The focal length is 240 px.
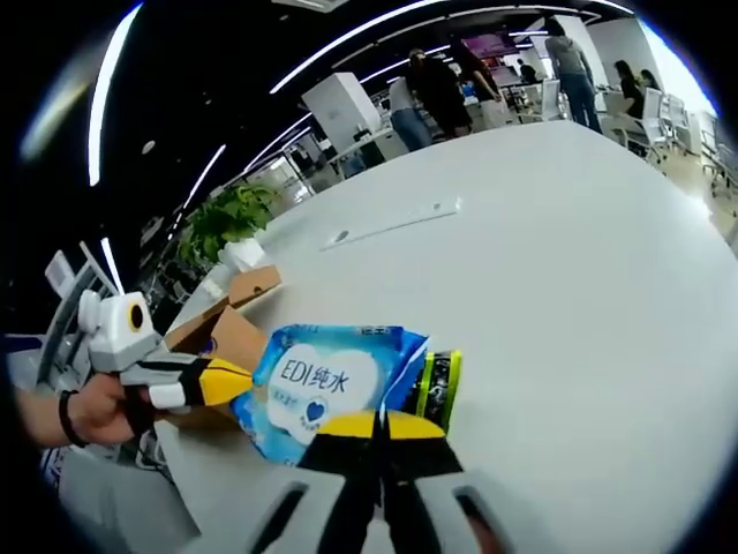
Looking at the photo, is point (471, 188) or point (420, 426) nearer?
point (420, 426)

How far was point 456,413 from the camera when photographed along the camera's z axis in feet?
0.51

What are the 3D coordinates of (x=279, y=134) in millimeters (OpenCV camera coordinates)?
(-2575, -4181, 4846)

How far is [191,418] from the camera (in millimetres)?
261

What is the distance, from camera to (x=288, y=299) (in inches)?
16.78

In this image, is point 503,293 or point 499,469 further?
point 503,293

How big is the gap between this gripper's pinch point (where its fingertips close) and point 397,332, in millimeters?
37

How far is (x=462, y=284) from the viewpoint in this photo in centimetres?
24.4

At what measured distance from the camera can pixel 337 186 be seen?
3.325 ft

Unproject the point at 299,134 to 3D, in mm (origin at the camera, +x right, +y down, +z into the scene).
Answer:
(-2055, -4149, 4953)

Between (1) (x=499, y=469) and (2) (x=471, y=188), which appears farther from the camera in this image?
(2) (x=471, y=188)

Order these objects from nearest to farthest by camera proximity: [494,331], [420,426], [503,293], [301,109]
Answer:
1. [420,426]
2. [494,331]
3. [503,293]
4. [301,109]

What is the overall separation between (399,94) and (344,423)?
9.595ft

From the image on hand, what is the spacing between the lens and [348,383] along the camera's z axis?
0.14 meters

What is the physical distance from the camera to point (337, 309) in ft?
1.06

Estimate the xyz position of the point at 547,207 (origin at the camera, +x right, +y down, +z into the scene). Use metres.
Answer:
(0.225, -0.121, 0.255)

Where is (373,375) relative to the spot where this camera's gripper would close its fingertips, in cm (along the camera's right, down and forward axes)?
(-1.5, -1.1, 0.4)

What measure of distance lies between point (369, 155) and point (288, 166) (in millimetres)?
2773

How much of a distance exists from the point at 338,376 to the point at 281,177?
667.5cm

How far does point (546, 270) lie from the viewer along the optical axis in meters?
0.20

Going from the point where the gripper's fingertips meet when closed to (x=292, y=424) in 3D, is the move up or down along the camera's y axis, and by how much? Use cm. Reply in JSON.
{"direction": "down", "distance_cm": 2.7}

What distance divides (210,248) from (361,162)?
4.12 meters

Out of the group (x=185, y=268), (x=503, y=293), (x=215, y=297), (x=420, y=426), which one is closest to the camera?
(x=420, y=426)

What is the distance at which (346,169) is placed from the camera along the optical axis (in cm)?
389.8

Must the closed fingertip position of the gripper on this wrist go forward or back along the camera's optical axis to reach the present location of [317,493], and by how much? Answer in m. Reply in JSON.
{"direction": "back", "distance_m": 0.078}

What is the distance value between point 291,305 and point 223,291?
1.947 feet

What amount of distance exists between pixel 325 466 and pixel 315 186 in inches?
247.68
